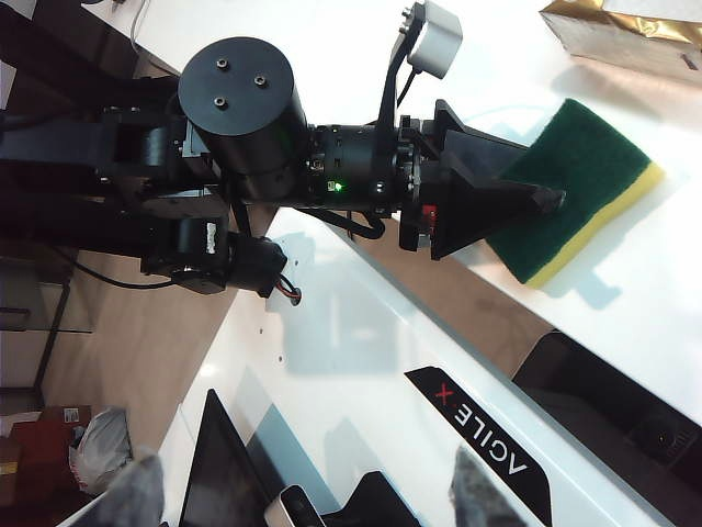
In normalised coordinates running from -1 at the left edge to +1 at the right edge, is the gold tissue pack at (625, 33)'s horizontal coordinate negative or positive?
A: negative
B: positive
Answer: B
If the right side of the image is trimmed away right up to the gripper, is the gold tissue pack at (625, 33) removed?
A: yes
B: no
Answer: A
